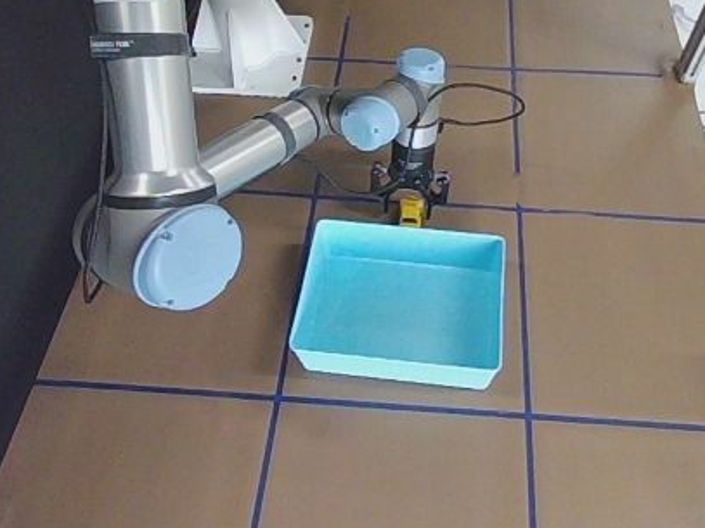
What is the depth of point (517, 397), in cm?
102.6
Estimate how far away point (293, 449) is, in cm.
97.8
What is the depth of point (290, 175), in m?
1.286
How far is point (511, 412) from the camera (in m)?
1.008
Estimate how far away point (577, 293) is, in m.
1.133
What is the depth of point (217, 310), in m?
1.110
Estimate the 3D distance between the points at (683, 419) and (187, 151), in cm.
84.0
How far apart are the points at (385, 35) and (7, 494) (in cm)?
116.8
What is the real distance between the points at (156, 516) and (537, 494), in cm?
55.4
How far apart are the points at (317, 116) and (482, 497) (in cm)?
62.0
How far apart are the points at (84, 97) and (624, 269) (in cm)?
92.1
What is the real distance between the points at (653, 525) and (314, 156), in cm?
87.6
